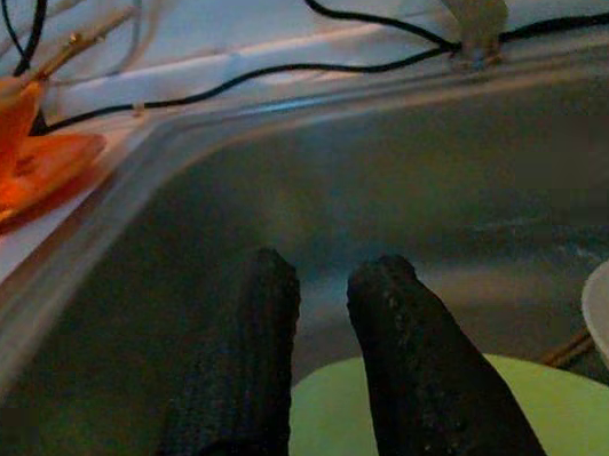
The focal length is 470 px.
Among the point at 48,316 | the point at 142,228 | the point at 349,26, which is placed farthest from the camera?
the point at 349,26

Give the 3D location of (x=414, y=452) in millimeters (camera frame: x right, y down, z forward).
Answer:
(15, 31, 63)

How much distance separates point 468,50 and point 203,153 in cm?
21.0

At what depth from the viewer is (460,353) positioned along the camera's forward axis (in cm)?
6.7

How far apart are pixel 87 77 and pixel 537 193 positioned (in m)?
0.409

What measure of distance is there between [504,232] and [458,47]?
0.156 meters

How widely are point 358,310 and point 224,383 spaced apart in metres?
0.036

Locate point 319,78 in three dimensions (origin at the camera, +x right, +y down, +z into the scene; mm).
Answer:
(13, -131, 402)

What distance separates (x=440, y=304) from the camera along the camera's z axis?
0.260 feet

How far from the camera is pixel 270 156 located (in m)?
0.338

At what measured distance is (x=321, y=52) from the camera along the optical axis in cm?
40.0

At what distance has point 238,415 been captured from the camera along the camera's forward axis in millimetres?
59

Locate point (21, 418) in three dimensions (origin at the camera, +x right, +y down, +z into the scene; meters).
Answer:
(-0.095, 0.064, 0.149)

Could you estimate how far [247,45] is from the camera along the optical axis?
41.1cm

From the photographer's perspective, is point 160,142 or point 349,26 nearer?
point 160,142

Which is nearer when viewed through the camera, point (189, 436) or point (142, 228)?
point (189, 436)

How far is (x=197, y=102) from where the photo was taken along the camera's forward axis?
417mm

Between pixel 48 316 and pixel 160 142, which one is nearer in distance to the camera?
pixel 48 316

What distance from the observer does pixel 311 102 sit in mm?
352

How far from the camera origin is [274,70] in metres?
0.407

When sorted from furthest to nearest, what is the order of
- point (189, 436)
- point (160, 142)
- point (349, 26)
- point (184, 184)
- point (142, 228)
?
point (349, 26) → point (160, 142) → point (184, 184) → point (142, 228) → point (189, 436)

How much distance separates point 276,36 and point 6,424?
358 mm
